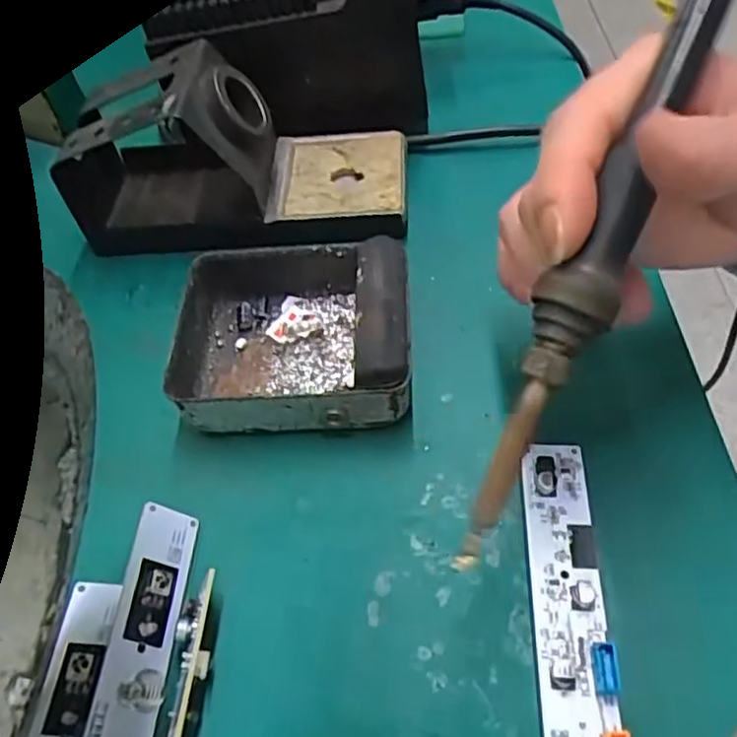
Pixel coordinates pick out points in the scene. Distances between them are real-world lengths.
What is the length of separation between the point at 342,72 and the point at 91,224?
0.497ft

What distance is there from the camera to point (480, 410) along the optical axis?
0.260 m

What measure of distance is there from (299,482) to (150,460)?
0.198 ft

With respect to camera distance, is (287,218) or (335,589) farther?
(287,218)

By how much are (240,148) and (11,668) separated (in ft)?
0.743

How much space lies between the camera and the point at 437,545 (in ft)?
0.748

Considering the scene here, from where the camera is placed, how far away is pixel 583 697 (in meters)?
0.186

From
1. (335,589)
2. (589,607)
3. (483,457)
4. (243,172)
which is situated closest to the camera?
(589,607)

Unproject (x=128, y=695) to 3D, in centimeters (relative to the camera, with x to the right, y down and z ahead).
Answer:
(-7.2, 9.8, 19.7)

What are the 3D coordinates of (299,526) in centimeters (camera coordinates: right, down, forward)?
(-2.5, 5.7, 23.5)

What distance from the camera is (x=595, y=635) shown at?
19.6 centimetres

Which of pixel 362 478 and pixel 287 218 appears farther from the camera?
pixel 287 218

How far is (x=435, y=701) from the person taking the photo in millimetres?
197

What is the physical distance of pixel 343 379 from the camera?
27.1cm

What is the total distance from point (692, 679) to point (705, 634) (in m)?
0.016

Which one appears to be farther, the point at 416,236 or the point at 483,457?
the point at 416,236

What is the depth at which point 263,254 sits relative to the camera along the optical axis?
0.934 ft

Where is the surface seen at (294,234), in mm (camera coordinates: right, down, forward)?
(-37, -66, 323)

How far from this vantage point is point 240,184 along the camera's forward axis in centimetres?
30.2

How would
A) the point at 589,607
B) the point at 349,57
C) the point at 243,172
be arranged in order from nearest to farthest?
the point at 589,607 < the point at 243,172 < the point at 349,57

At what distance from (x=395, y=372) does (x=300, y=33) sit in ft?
0.656

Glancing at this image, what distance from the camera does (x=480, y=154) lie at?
36.0 cm

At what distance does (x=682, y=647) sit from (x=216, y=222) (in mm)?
260
